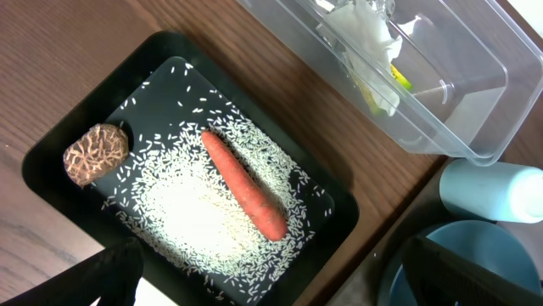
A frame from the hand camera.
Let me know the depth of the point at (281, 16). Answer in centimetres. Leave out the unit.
26.8
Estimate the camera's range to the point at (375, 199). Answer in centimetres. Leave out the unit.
33.5
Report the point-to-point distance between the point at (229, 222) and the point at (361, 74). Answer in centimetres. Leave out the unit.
20.0
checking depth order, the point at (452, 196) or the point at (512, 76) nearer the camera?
point at (512, 76)
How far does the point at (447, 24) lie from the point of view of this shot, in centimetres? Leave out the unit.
29.5
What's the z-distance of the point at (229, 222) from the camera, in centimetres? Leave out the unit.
29.6
